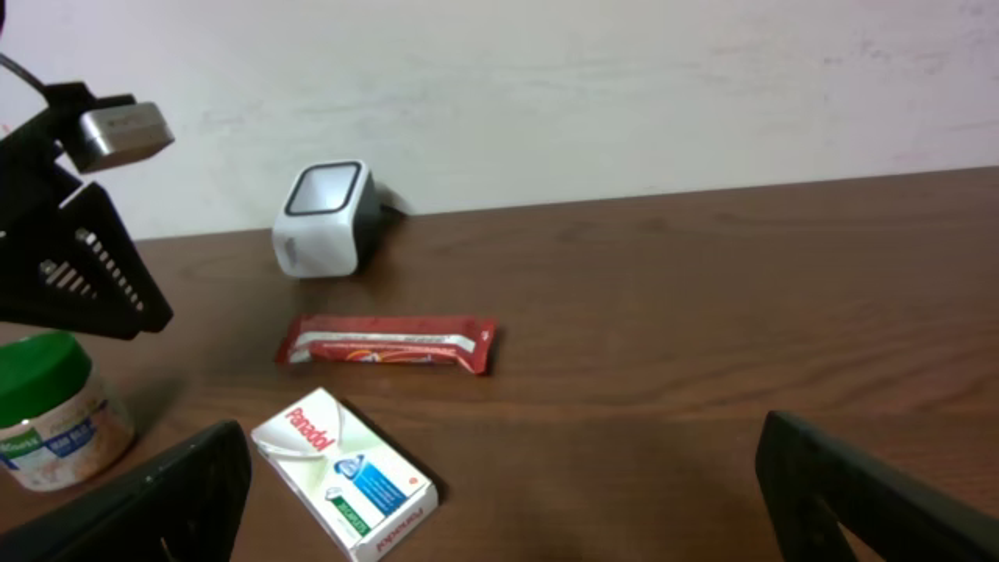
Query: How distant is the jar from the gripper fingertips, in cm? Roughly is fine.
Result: 34 cm
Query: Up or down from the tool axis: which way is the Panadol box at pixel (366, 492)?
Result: down
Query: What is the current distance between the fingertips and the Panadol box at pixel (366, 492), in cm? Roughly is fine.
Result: 19 cm
